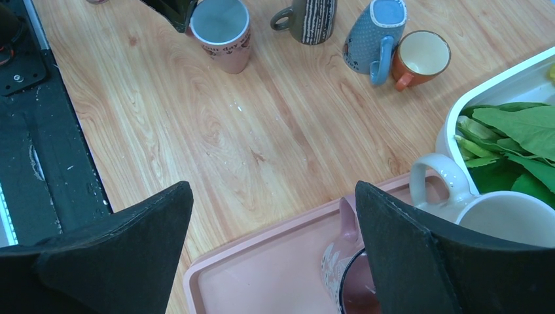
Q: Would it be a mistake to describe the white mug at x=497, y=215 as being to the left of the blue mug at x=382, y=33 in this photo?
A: yes
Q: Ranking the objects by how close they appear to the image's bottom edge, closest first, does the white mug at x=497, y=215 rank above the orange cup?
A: yes
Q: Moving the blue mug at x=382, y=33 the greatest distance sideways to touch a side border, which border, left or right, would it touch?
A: left
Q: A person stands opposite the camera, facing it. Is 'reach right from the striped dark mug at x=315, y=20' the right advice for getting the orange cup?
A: no
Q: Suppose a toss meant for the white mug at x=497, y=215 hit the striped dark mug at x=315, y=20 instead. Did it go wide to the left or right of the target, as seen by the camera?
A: left
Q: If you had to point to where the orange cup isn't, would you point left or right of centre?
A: left
